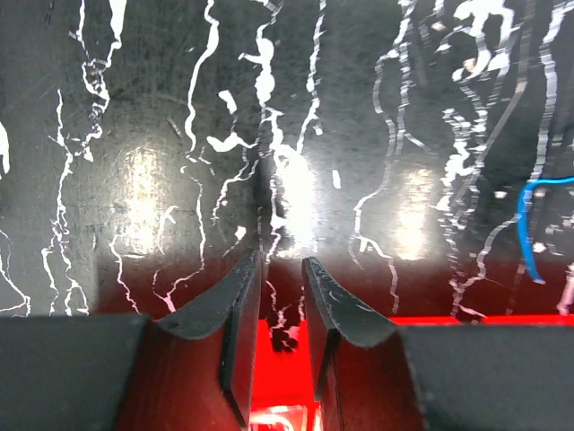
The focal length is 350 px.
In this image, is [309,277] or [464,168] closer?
[309,277]

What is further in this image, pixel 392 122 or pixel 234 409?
pixel 392 122

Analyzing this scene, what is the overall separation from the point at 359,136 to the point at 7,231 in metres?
0.186

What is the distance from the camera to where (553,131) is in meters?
0.203

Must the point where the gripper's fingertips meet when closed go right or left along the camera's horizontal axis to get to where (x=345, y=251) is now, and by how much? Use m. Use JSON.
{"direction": "right", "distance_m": 0.035}

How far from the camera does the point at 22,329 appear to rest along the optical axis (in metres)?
0.032

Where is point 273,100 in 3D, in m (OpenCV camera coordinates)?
(-0.007, -0.060, 0.176)

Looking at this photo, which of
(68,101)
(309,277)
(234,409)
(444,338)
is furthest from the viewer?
(68,101)

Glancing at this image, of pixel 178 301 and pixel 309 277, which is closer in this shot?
pixel 309 277

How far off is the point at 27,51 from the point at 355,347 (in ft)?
0.616

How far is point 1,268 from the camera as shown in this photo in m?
0.177

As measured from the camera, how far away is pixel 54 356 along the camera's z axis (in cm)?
3.1

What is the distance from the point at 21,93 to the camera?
0.159 metres

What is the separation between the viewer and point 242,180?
184mm

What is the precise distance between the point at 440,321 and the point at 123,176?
20.5 centimetres

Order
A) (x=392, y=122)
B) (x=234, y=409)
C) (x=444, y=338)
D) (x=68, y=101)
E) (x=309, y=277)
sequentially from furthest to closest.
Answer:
(x=392, y=122) > (x=68, y=101) > (x=309, y=277) > (x=234, y=409) > (x=444, y=338)

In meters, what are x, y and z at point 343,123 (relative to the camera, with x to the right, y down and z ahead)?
(0.029, -0.050, 0.184)

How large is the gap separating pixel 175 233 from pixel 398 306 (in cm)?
14.0

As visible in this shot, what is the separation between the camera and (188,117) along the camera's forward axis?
17.2cm

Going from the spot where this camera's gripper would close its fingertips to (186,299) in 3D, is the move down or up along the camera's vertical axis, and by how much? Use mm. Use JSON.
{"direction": "down", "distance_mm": 26}

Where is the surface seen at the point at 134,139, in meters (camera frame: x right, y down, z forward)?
(-0.075, -0.039, 0.171)

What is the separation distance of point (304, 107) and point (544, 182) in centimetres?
15.5

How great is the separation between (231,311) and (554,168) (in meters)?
0.221

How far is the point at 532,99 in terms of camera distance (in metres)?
0.196

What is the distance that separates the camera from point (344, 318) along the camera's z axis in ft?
0.268

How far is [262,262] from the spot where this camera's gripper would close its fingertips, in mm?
49

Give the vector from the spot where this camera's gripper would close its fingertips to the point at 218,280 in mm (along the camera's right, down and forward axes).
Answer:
(-37, 15, 46)
